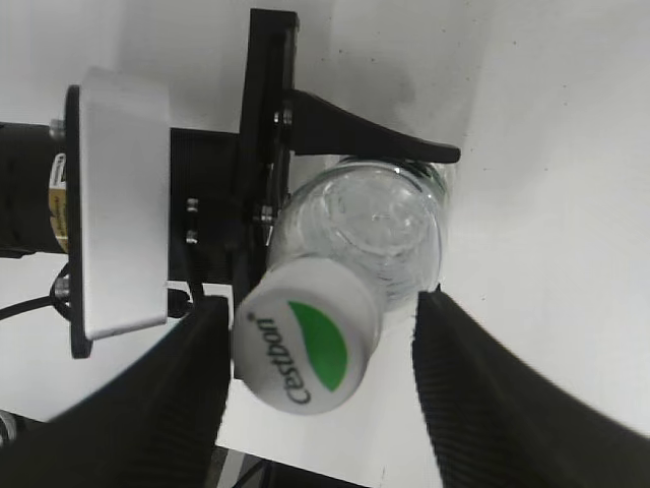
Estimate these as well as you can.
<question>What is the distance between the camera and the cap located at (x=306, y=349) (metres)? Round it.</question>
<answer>0.10</answer>
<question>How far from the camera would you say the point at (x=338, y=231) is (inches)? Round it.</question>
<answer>6</answer>
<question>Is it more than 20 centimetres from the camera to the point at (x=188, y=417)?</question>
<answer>no</answer>
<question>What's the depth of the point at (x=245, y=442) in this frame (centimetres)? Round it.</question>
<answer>35</answer>
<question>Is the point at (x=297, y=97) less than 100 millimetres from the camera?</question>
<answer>no</answer>
